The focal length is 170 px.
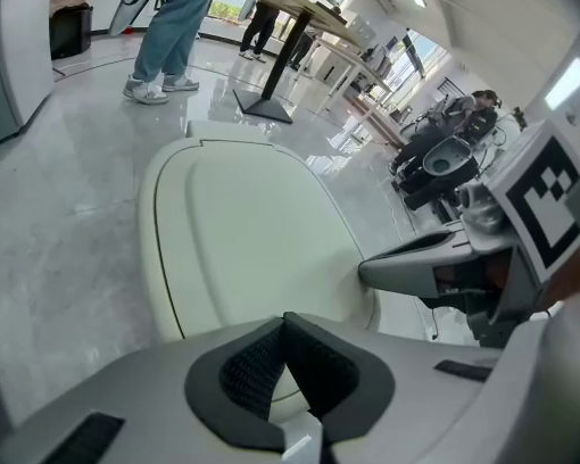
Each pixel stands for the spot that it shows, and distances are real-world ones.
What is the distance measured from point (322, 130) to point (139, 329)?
5.674 ft

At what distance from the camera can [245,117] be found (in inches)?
36.60

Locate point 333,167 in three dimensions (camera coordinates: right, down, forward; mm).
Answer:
(302, -441, 1129)

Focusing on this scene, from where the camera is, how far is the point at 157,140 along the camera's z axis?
56.6cm

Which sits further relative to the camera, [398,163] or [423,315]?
[398,163]

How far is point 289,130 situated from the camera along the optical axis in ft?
3.615

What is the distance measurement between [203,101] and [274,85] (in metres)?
0.501

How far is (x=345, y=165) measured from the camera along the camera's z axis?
4.099 feet

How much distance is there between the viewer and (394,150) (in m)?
2.885

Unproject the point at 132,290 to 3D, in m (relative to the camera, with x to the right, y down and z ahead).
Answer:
(-0.418, 0.157, 0.344)

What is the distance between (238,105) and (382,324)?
1508 millimetres

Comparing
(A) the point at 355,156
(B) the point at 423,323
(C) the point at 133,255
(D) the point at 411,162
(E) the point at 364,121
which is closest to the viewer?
(C) the point at 133,255

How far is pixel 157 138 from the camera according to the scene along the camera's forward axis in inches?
22.46

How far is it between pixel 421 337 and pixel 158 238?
126.0 cm

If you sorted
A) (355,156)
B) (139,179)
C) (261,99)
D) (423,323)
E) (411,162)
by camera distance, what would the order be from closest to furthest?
(139,179), (423,323), (261,99), (355,156), (411,162)

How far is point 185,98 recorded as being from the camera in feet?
2.541

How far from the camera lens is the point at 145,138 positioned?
0.538m

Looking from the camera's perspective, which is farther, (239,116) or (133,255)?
(239,116)

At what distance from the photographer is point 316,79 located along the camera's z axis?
10.199ft

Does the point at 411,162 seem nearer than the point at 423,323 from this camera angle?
No

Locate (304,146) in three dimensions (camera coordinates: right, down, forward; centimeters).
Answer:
(9.8, -57.2, 107.9)

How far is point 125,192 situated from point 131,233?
0.507 ft

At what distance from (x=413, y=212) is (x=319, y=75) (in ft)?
12.770
